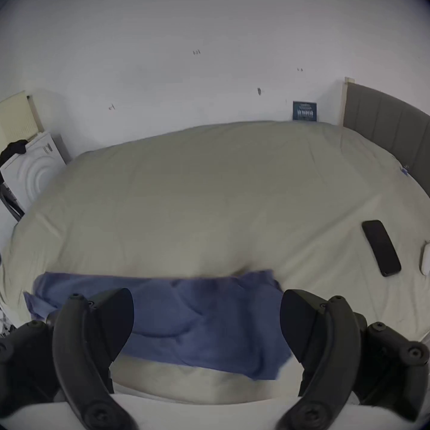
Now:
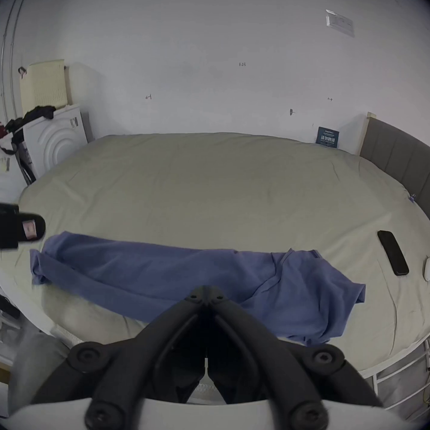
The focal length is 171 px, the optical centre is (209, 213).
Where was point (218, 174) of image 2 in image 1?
[176, 183]
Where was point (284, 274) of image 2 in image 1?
[217, 307]
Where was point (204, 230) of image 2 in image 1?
[156, 254]
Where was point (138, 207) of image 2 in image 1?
[102, 236]
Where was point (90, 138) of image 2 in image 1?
[68, 158]
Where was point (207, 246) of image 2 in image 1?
[158, 273]
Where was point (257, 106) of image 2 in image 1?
[223, 92]
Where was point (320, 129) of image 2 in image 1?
[295, 104]
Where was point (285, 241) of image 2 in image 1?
[238, 257]
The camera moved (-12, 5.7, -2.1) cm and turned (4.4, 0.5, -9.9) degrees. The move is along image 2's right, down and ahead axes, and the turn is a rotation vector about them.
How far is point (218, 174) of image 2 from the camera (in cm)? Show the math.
Match in image 1: (176, 183)
Lens distortion: small
With the camera's turn undone = (176, 183) rotated by (-4.4, -0.5, 9.9) degrees = (179, 191)
Shift in x = 179 - 218 = -39 px
Pixels from centre = 179 - 209 = -30 px
Depth = (focal length * move right - pixels from centre * move ahead) / shift = (171 * (-12) - (-30) * (-2.1)) / (-39) = (-2052 - 63) / (-39) = -2115 / (-39) = 54.2 cm
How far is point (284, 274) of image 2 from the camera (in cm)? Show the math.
Match in image 1: (217, 307)
Lens distortion: too large to triangulate
Estimated depth: about 21.7 cm
